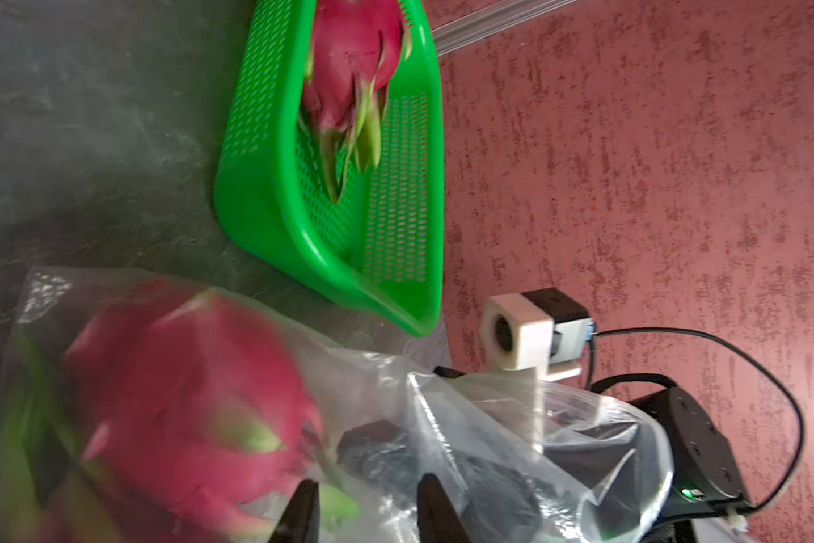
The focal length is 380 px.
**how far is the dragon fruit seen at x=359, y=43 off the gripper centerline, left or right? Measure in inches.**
left 0.3

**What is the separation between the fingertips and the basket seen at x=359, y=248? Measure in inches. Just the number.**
13.9

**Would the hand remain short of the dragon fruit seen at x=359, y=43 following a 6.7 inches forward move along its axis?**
Yep

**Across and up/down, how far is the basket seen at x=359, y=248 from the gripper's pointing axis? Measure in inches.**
left 0.4, down 3.2

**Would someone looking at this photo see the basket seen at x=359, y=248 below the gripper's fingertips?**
Nope

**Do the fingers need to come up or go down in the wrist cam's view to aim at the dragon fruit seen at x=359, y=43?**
up

